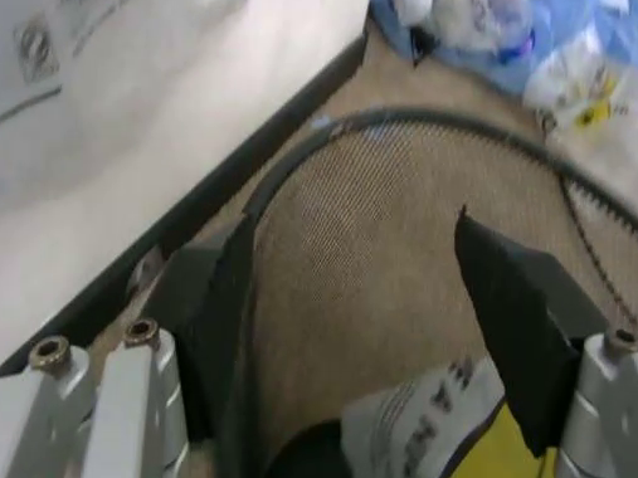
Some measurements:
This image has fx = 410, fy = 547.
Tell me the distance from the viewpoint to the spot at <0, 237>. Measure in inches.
11.1 in

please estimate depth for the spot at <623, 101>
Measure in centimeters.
70.0 cm

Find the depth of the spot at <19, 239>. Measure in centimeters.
29.7 cm

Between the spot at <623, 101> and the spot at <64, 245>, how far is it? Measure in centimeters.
84.4 cm

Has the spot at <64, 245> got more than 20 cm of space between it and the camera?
Yes

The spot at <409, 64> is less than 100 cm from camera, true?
Yes

